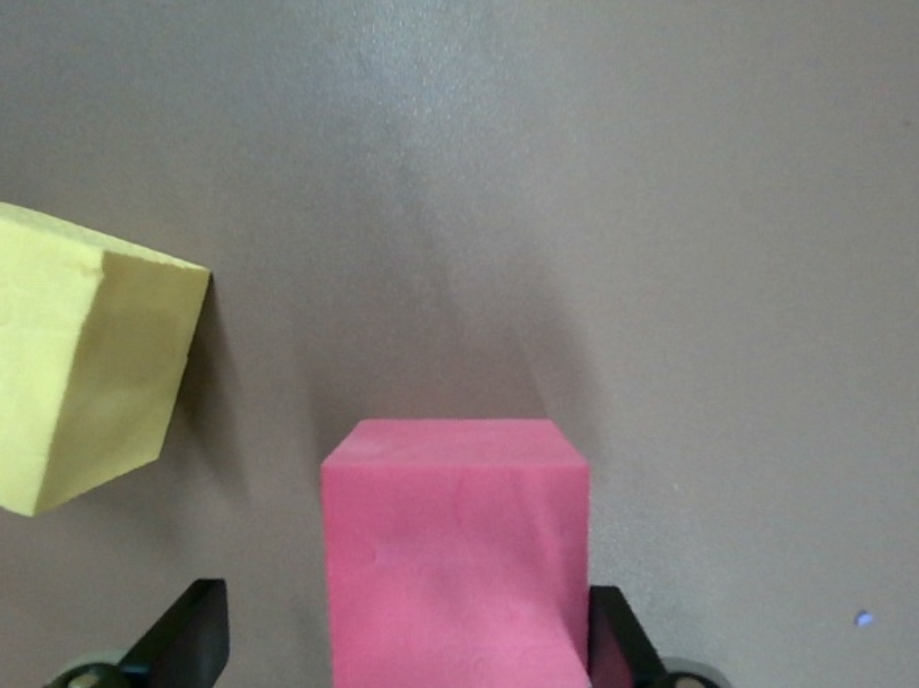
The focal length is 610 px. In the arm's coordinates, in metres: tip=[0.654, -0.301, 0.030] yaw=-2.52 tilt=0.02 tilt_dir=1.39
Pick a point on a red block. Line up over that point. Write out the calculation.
Red block: pixel (458, 565)
Where the gripper would land: (408, 616)
Gap right in the picture: about 0.014 m
Gap up in the picture: about 0.025 m
Picture right, in the arm's axes = (cos(yaw), sin(yaw)) = (cos(-2.52), sin(-2.52)) = (-0.813, -0.582)
Picture up, in the arm's axes = (-sin(yaw), cos(yaw)) = (0.582, -0.813)
Move = gap right * picture right + gap up * picture up = 0.014 * (-0.813, -0.582) + 0.025 * (0.582, -0.813) = (0.003, -0.028) m
Target = tip + move = (0.654, -0.301) + (0.003, -0.028) = (0.657, -0.329) m
Distance to move = sqrt(0.003^2 + (-0.028)^2) = 0.028 m
Already lined up (within 0.02 m)? 0.028 >= 0.02, so no
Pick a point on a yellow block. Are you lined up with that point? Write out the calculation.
Yellow block: pixel (56, 371)
Where the gripper would land: (408, 616)
Gap right in the picture: about -0.075 m
Gap up in the picture: about 0.070 m
Picture right, in the arm's axes = (cos(yaw), sin(yaw)) = (cos(-2.52), sin(-2.52)) = (-0.813, -0.582)
Picture up, in the arm's axes = (-sin(yaw), cos(yaw)) = (0.582, -0.813)
Move = gap right * picture right + gap up * picture up = -0.075 * (-0.813, -0.582) + 0.070 * (0.582, -0.813) = (0.102, -0.013) m
Target = tip + move = (0.654, -0.301) + (0.102, -0.013) = (0.756, -0.314) m
Distance to move = sqrt(0.102^2 + (-0.013)^2) = 0.103 m
Lined up (within 0.02 m)? 0.103 >= 0.02, so no
